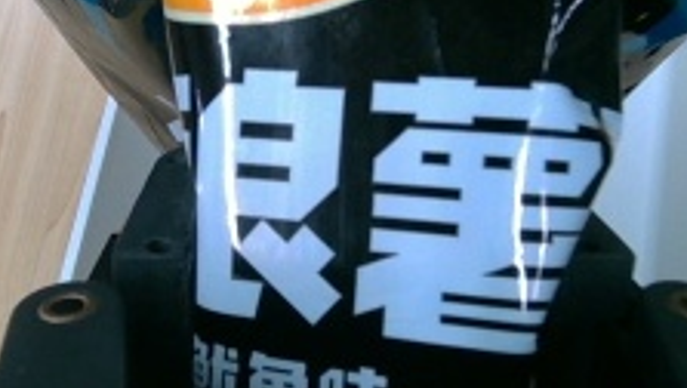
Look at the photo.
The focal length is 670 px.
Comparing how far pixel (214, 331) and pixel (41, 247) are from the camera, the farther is pixel (41, 247).
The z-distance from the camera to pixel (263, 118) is 7.1 cm.
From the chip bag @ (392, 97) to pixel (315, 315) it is 2.5 cm.
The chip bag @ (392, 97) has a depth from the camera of 6.9 cm.
